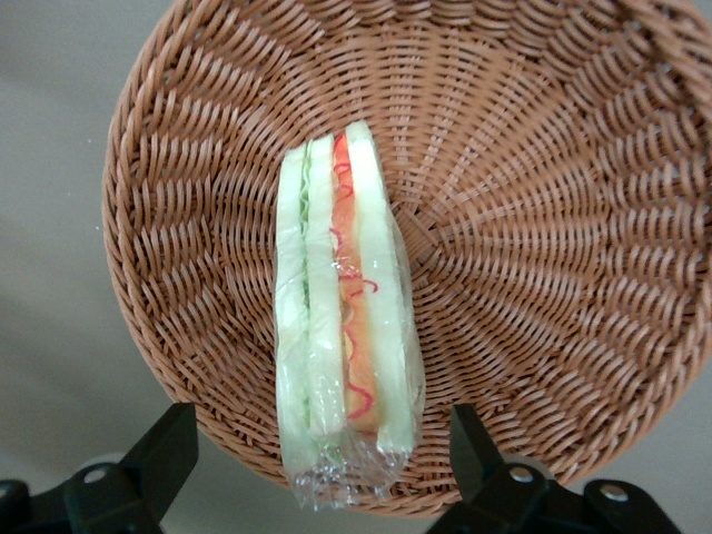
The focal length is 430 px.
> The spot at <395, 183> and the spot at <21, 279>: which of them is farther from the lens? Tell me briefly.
Probably the spot at <21, 279>.
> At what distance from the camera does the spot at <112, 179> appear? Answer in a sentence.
It's about 20.7 cm away.
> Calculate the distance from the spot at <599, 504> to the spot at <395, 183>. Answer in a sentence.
The distance is about 17.3 cm.
